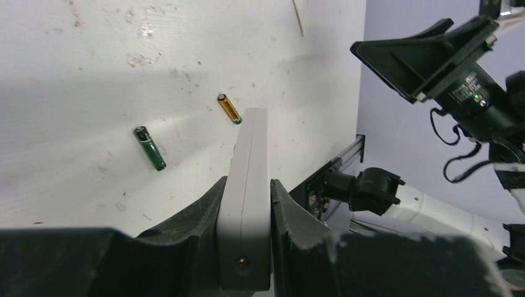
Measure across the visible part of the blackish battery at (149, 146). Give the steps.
Real span ≈ 4.4 cm
Edge pixels: (137, 126), (162, 169)
Apparent span = sqrt((162 - 137)^2 + (169 - 126)^2) = 50 px
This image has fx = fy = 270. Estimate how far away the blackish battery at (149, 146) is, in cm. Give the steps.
Depth = focal length * real span / apparent span = 270 * 4.4 / 50 = 23.8 cm
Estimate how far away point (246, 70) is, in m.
0.33
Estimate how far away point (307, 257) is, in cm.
4.4
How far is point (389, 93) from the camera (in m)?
0.76
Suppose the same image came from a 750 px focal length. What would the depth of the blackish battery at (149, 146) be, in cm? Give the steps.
Depth = focal length * real span / apparent span = 750 * 4.4 / 50 = 66.0 cm
